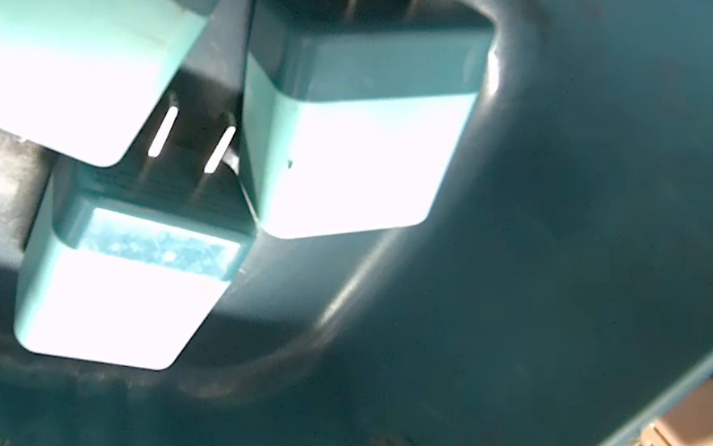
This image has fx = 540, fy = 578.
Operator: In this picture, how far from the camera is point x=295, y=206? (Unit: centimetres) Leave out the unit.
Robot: 11.0
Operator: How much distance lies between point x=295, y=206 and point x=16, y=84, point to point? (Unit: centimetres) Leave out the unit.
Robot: 5.7
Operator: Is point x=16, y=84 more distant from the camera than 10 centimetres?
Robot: Nope
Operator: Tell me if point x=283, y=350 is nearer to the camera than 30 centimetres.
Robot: Yep
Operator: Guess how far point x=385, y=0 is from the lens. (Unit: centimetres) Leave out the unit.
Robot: 10.3
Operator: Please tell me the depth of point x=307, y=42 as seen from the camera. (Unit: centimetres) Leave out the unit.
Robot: 9.2
